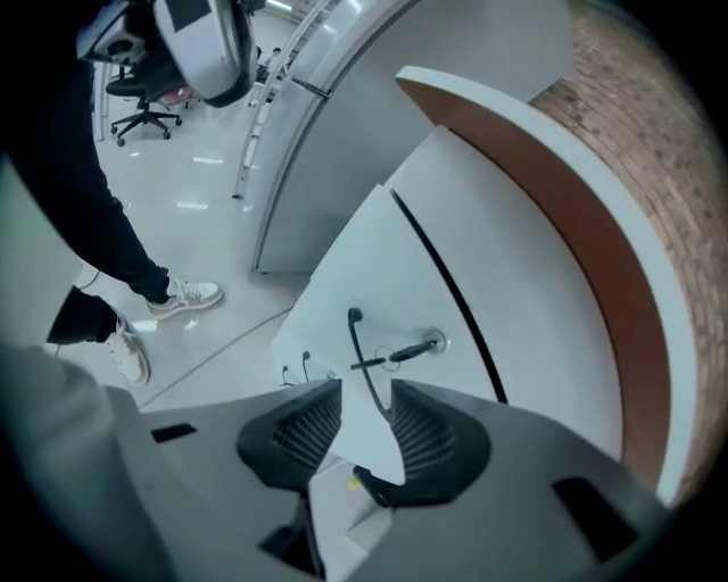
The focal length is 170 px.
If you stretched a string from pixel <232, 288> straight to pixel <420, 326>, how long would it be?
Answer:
~71.0 centimeters.
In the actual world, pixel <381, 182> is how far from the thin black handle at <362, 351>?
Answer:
~52.5 centimeters.
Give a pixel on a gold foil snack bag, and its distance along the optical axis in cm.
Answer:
Not in view.
